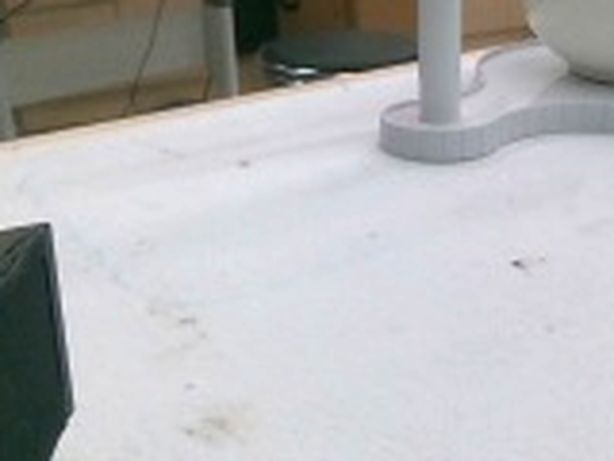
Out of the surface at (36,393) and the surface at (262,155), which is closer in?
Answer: The surface at (36,393)
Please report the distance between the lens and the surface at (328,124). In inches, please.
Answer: 17.5 in
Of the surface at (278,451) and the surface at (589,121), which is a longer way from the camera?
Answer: The surface at (589,121)
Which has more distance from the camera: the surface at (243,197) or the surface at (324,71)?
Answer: The surface at (324,71)
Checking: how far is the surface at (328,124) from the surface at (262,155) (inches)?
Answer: 2.2 in
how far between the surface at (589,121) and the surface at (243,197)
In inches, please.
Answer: 7.4 in
